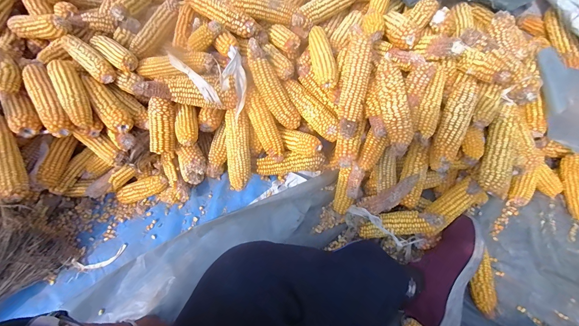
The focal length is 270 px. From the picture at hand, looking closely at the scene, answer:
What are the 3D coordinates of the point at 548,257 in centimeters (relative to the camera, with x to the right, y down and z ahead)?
(60.7, 22.2, 63.9)

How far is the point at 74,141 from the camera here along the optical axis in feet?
2.035

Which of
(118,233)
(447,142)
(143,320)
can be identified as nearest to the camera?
(447,142)

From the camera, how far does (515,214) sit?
0.665m

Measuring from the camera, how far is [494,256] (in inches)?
25.30

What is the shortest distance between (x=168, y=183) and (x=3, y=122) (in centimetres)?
31.5

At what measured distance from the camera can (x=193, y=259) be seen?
0.628 m

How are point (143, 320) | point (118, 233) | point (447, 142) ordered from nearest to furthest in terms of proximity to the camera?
point (447, 142) → point (143, 320) → point (118, 233)

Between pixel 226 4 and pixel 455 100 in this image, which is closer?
pixel 455 100

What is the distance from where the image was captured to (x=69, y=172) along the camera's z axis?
23.98 inches

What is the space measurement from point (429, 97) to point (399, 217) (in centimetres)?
25.2

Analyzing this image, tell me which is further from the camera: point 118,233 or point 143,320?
point 118,233

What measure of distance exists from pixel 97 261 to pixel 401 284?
0.672 m

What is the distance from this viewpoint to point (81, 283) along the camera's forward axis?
0.606 metres

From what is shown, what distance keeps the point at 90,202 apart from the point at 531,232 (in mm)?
1053

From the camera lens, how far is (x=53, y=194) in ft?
1.981

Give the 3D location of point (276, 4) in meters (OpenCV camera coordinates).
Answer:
(-0.030, -0.361, 0.622)

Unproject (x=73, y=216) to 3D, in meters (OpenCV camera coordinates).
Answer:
(-0.511, 0.127, 0.646)

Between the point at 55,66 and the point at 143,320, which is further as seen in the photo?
the point at 143,320

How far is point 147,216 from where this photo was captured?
662 millimetres

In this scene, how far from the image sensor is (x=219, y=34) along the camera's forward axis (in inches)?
22.54

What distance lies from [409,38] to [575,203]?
0.564m

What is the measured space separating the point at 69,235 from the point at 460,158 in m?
0.908
